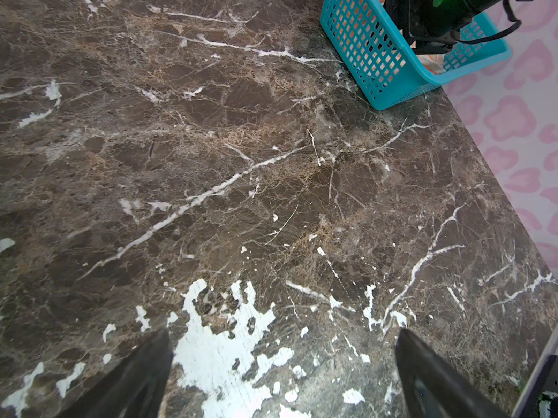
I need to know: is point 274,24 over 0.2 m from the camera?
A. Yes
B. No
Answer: A
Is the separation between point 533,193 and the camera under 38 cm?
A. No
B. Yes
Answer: A
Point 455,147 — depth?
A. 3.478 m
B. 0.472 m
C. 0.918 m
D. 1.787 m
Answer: B
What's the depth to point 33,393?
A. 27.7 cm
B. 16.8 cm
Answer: B
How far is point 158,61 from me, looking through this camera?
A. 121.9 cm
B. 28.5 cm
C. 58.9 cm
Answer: B
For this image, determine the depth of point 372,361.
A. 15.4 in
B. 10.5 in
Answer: B
